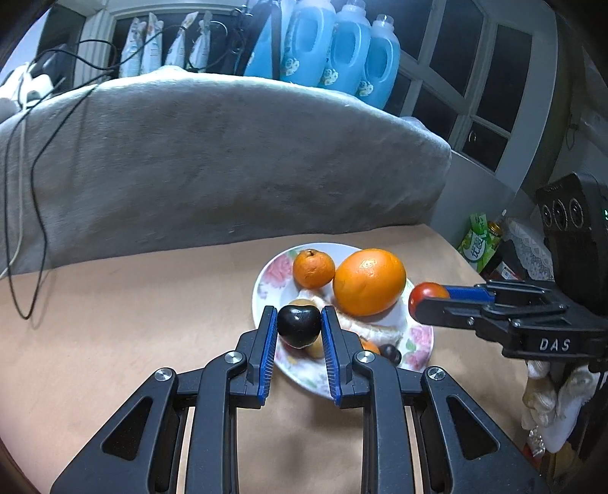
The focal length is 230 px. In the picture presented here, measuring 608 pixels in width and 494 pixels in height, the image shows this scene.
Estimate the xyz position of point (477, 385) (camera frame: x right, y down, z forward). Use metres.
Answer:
(0.204, 0.153, 0.176)

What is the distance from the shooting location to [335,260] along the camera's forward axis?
0.27 m

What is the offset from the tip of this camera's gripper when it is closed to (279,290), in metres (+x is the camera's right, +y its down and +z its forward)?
(-0.019, 0.001, 0.087)

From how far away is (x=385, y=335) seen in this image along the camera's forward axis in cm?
18.9

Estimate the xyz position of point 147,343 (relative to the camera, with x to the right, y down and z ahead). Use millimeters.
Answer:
(-129, 77, 156)

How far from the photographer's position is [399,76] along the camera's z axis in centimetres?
96.3

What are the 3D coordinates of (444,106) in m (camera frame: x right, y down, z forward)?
(1.044, -1.054, 1.201)

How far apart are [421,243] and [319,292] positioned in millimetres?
260

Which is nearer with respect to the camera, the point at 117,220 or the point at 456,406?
the point at 456,406

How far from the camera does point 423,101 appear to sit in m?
1.12

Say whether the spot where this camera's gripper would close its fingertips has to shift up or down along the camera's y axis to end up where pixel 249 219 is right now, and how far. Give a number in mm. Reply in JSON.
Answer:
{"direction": "up", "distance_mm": 73}

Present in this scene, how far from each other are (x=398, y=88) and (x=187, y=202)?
1.39m

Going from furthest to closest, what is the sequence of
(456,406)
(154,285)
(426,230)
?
(426,230) > (154,285) > (456,406)

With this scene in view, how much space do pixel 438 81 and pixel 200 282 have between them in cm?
171.2

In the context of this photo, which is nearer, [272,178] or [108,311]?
[108,311]

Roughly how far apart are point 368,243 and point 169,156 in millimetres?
293

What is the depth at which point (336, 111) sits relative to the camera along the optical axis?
8.47 inches

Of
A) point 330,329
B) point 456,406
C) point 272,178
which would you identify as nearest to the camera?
point 456,406

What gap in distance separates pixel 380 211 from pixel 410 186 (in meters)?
0.07

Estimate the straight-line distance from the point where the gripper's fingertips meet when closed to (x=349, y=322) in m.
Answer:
0.08

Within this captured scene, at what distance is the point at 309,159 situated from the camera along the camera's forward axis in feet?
0.80

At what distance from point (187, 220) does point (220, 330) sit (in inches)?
4.80

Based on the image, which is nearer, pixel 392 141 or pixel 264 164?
pixel 264 164

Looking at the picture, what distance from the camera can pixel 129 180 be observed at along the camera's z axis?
16.9 cm

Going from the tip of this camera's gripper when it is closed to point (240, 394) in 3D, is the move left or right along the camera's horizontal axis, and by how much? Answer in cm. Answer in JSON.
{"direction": "left", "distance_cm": 1.9}

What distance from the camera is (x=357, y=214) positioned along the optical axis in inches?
13.39

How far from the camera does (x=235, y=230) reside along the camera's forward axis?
26.9 centimetres
